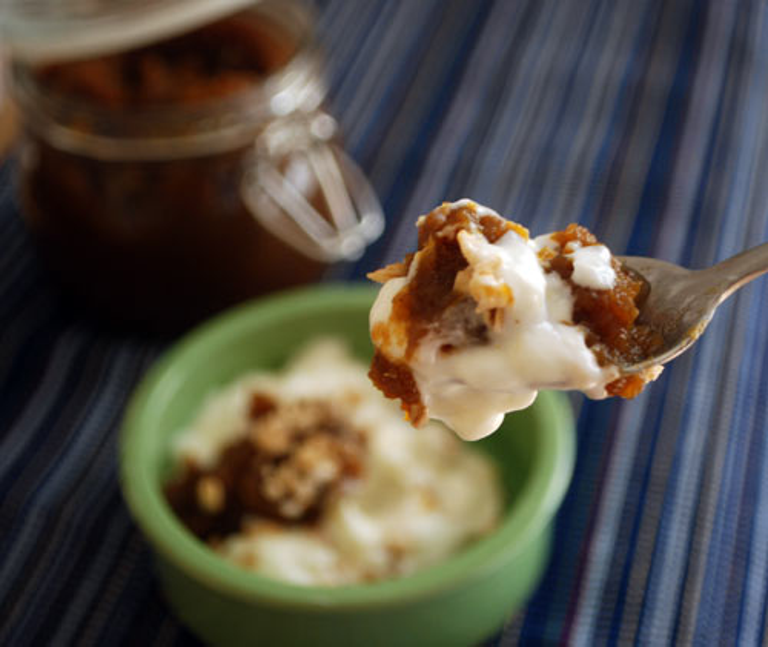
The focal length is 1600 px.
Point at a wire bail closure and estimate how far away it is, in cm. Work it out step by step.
Location: (311, 189)
Edges: (268, 126), (358, 257)
Apparent size = √((358 - 268)² + (257 - 126)²) = 159 px
Real size ≈ 4.8 cm
Distance from the camera = focal length × real size / apparent size = 1600 × 4.8 / 159 = 48.3 cm
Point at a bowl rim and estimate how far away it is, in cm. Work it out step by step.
Location: (344, 597)
Edges: (120, 443), (550, 517)
Apparent size = √((550 - 120)² + (517 - 443)²) = 436 px
Real size ≈ 10.8 cm
Distance from the camera = focal length × real size / apparent size = 1600 × 10.8 / 436 = 39.6 cm
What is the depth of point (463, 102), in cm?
56.8
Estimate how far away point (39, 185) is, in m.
0.479
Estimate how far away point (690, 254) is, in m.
0.499
